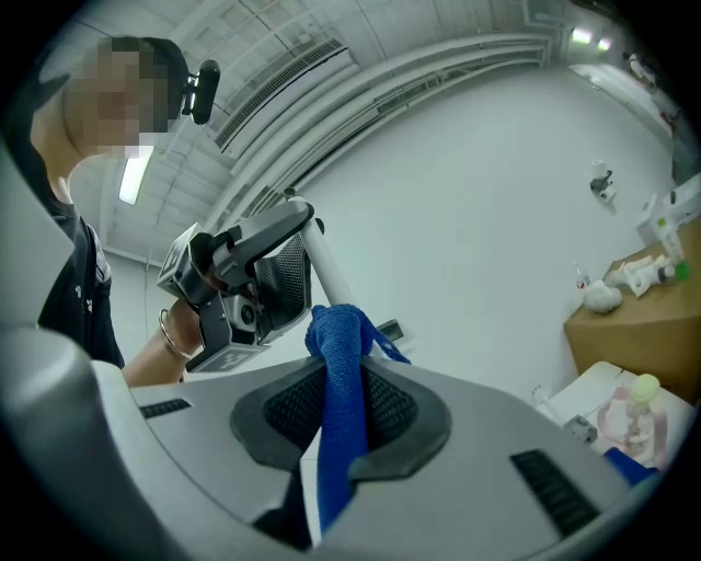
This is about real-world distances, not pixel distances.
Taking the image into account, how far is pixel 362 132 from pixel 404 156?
1.933ft

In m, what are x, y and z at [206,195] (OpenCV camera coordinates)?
(-1.551, -0.888, 1.397)

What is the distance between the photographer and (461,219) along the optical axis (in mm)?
793

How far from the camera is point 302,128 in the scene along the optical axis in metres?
1.08

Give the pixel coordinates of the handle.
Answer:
(326,266)

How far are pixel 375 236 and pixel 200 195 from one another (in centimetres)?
192.3

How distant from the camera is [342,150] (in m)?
1.26

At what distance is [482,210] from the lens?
74.1cm

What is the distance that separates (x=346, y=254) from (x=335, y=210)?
41.0 centimetres

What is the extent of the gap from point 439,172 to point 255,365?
212.4cm

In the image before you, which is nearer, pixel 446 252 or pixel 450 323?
pixel 450 323

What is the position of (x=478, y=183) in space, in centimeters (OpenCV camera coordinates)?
(80.3, -56.4, 77.5)

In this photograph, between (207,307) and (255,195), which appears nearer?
(207,307)

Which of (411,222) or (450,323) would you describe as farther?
(411,222)

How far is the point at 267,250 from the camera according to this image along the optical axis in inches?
5.57

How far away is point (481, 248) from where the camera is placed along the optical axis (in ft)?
2.34

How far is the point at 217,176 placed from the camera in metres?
1.30

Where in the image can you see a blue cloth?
(341, 385)

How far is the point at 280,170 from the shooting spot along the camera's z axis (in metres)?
1.27
